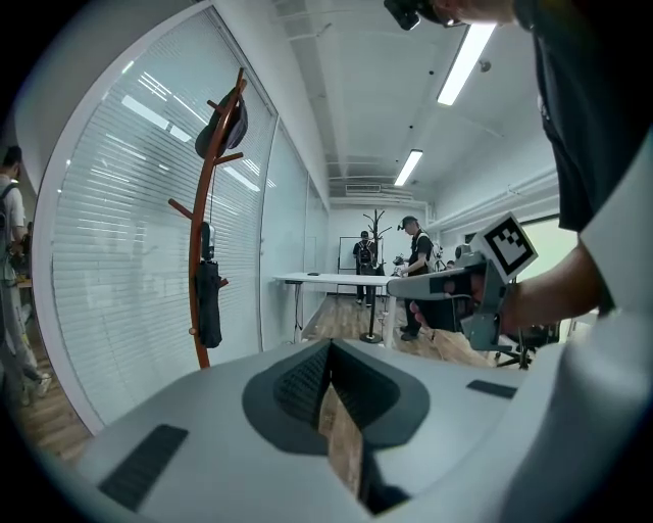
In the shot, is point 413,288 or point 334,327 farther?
point 334,327

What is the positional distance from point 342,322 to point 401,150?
11.552ft

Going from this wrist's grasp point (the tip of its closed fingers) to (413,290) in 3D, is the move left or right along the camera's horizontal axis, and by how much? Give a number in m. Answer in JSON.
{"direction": "right", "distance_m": 0.102}

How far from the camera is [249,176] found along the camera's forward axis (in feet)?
2.801

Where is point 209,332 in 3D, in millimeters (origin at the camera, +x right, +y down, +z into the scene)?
(-280, 169, 299)

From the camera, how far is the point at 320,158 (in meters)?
2.697

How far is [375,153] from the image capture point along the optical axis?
2.804 metres

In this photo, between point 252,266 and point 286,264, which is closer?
point 252,266

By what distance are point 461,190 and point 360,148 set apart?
2316mm

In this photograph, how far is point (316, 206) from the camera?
261.8 centimetres

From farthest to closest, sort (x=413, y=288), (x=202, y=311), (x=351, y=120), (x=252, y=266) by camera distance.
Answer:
(x=351, y=120) > (x=252, y=266) > (x=202, y=311) > (x=413, y=288)

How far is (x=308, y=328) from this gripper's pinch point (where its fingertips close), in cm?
220.5

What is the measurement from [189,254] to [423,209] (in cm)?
458.5

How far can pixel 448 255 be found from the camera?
3191mm

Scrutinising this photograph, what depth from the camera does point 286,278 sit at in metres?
1.179

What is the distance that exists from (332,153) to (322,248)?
210.4 cm

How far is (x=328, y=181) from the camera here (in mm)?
3531

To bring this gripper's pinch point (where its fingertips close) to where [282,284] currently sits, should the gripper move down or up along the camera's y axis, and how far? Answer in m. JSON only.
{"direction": "down", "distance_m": 0.159}

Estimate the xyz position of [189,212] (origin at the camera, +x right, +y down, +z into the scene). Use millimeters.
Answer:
(-358, -128, 313)

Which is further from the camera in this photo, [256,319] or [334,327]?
[334,327]

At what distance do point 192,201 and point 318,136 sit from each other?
9.508ft

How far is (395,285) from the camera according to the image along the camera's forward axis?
0.192 metres

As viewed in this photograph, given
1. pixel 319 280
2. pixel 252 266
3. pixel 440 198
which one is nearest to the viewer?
pixel 252 266

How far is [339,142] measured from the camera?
99.16 inches

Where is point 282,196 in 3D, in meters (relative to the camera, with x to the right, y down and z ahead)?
(-0.405, -0.600, 1.317)

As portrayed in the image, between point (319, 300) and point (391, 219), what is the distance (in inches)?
105.71

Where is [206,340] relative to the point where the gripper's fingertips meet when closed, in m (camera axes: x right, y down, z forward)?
(-0.301, 0.139, 0.186)
